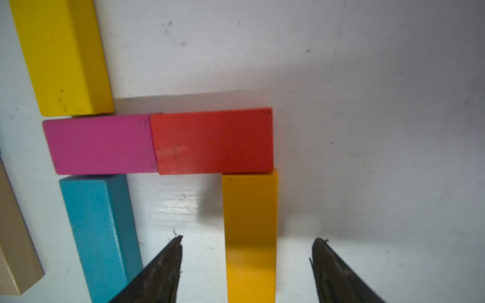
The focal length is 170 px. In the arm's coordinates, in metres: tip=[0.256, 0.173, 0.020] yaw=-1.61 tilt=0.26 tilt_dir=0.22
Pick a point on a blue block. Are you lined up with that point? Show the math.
Blue block: at (96, 196)
Where the gripper would land: (251, 249)
Error right in the picture ≈ -0.090 m
Error up in the picture ≈ 0.024 m
Picture right, in the arm's axes = (cos(yaw), sin(yaw)) = (cos(-1.61), sin(-1.61)) = (-0.039, -0.999)
Picture up, in the arm's axes = (-sin(yaw), cos(yaw)) = (0.999, -0.039)
Move = error right · picture right + error up · picture up = -0.090 · (-0.039, -0.999) + 0.024 · (0.999, -0.039) = (0.027, 0.089) m
New position = tip + move = (0.256, 0.173) + (0.027, 0.089) = (0.283, 0.262) m
Distance to move = √(0.027² + 0.089²) = 0.093 m
Lined up (within 0.02 m)? 0.093 ≥ 0.02, so no
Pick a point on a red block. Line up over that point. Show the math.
Red block: at (206, 142)
Where the gripper would land: (251, 249)
Error right in the picture ≈ -0.024 m
Error up in the picture ≈ 0.055 m
Picture right, in the arm's axes = (cos(yaw), sin(yaw)) = (cos(-1.61), sin(-1.61)) = (-0.039, -0.999)
Picture up, in the arm's axes = (-sin(yaw), cos(yaw)) = (0.999, -0.039)
Move = error right · picture right + error up · picture up = -0.024 · (-0.039, -0.999) + 0.055 · (0.999, -0.039) = (0.056, 0.022) m
New position = tip + move = (0.256, 0.173) + (0.056, 0.022) = (0.312, 0.195) m
Distance to move = √(0.056² + 0.022²) = 0.060 m
Lined up before moving (within 0.02 m)? 0.060 ≥ 0.02, so no
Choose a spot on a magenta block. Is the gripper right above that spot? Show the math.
Magenta block: at (95, 145)
Where the gripper would land: (251, 249)
Error right in the picture ≈ -0.084 m
Error up in the picture ≈ 0.053 m
Picture right, in the arm's axes = (cos(yaw), sin(yaw)) = (cos(-1.61), sin(-1.61)) = (-0.039, -0.999)
Picture up, in the arm's axes = (-sin(yaw), cos(yaw)) = (0.999, -0.039)
Move = error right · picture right + error up · picture up = -0.084 · (-0.039, -0.999) + 0.053 · (0.999, -0.039) = (0.056, 0.082) m
New position = tip + move = (0.256, 0.173) + (0.056, 0.082) = (0.312, 0.255) m
Distance to move = √(0.056² + 0.082²) = 0.099 m
Lined up (within 0.02 m)? 0.099 ≥ 0.02, so no
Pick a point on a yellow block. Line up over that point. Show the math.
Yellow block: at (250, 192)
Where the gripper would land: (251, 249)
Error right in the picture ≈ -0.001 m
Error up in the picture ≈ 0.033 m
Picture right, in the arm's axes = (cos(yaw), sin(yaw)) = (cos(-1.61), sin(-1.61)) = (-0.039, -0.999)
Picture up, in the arm's axes = (-sin(yaw), cos(yaw)) = (0.999, -0.039)
Move = error right · picture right + error up · picture up = -0.001 · (-0.039, -0.999) + 0.033 · (0.999, -0.039) = (0.033, 0.000) m
New position = tip + move = (0.256, 0.173) + (0.033, 0.000) = (0.289, 0.173) m
Distance to move = √(0.033² + 0.000²) = 0.033 m
Lined up before moving (within 0.02 m)? 0.033 ≥ 0.02, so no
